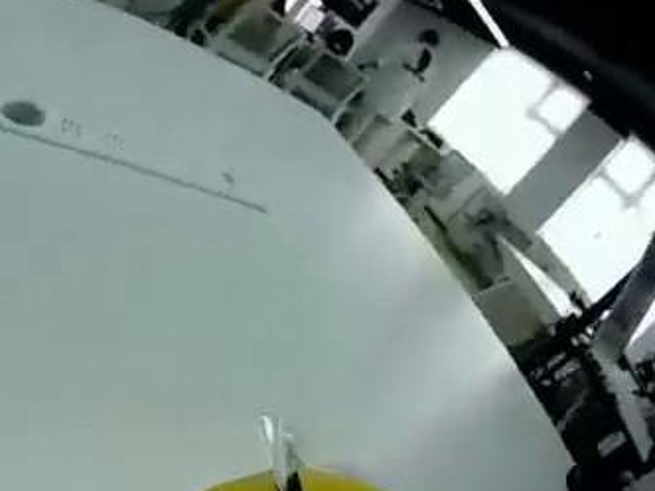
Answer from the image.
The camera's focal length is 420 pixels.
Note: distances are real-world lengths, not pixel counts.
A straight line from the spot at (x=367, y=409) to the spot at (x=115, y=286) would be 19 centimetres long.
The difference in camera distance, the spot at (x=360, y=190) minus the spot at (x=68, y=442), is 60 centimetres.
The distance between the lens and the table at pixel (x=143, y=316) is 21 centimetres.
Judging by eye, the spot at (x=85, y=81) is 37 centimetres from the camera.
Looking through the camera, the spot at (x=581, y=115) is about 433 centimetres away.
